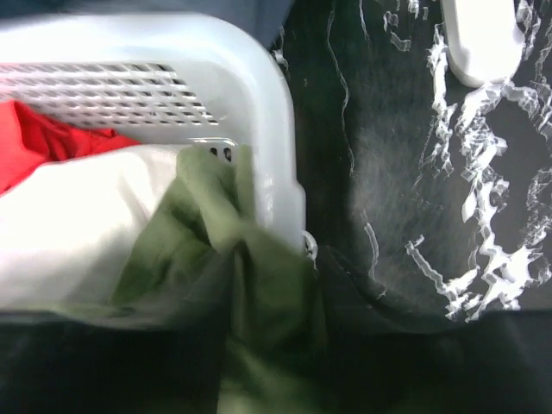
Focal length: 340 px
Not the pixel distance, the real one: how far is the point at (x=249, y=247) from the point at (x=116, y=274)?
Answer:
roughly 9.9 centimeters
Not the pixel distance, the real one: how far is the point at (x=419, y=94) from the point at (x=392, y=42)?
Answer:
roughly 3.7 centimeters
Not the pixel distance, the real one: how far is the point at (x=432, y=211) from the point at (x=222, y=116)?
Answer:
roughly 15.1 centimeters
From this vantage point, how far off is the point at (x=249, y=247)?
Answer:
The depth is 13.2 centimeters.
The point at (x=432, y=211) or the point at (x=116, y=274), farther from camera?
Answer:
The more distant is the point at (x=432, y=211).
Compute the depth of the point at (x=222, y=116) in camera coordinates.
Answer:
It's about 18.2 centimeters away.
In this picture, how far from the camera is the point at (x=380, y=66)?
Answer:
Depth: 21.5 centimeters.
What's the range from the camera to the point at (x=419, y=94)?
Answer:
21.5 centimeters, roughly.
